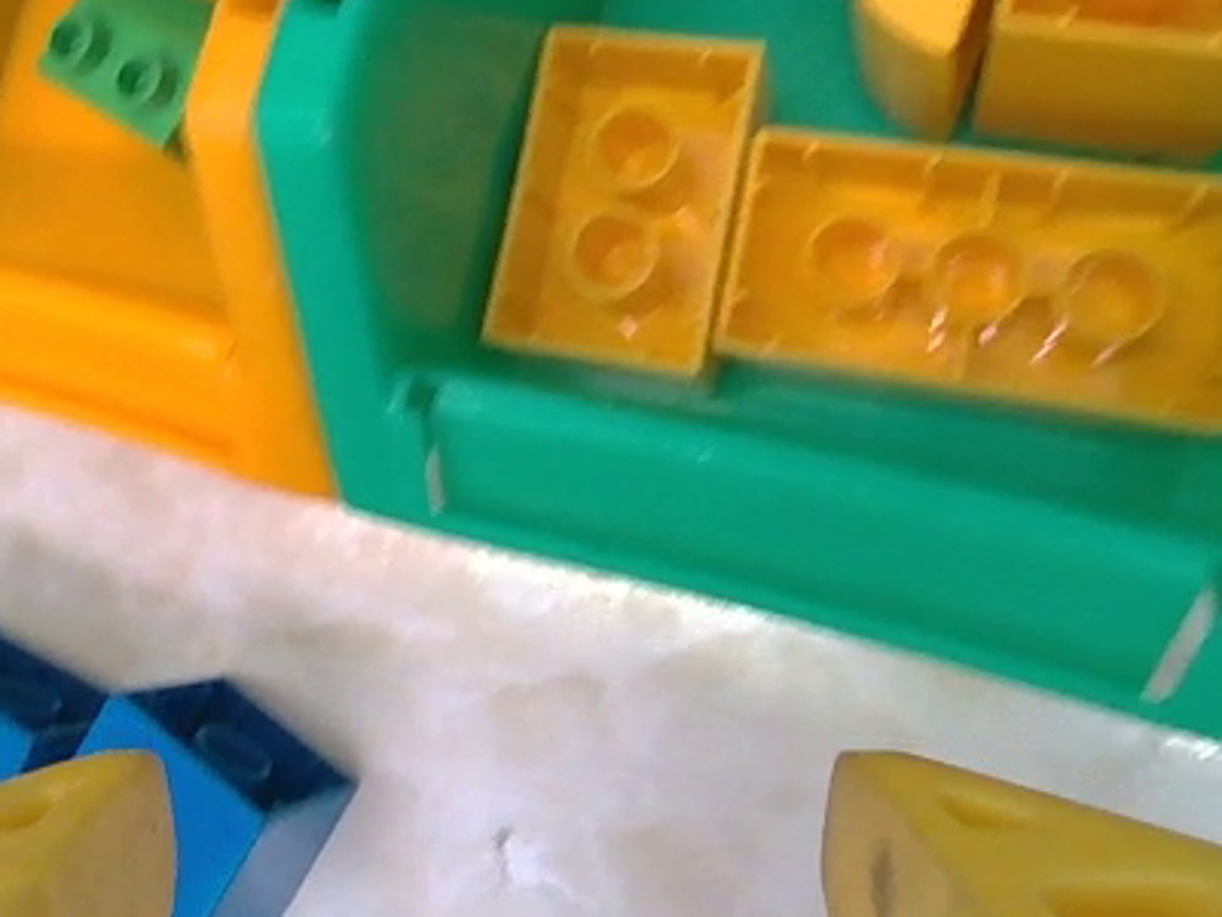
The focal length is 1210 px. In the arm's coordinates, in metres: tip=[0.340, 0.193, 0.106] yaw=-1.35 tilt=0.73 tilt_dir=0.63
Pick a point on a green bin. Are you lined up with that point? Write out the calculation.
Green bin: pixel (798, 515)
Spot straight below the gripper: (713, 715)
Gap right in the picture ≈ 0.018 m
Gap up in the picture ≈ 0.027 m
Picture right, in the arm's axes = (cos(yaw), sin(yaw)) = (cos(-1.35), sin(-1.35)) = (0.219, -0.976)
Picture up, in the arm's axes = (-sin(yaw), cos(yaw)) = (0.976, 0.219)
Move = gap right · picture right + gap up · picture up = 0.018 · (0.219, -0.976) + 0.027 · (0.976, 0.219) = (0.030, -0.012) m
Target = tip + move = (0.340, 0.193) + (0.030, -0.012) = (0.370, 0.181) m
Distance to move = √(0.030² + (-0.012)²) = 0.032 m
Lined up (within 0.02 m)? 0.032 ≥ 0.02, so no
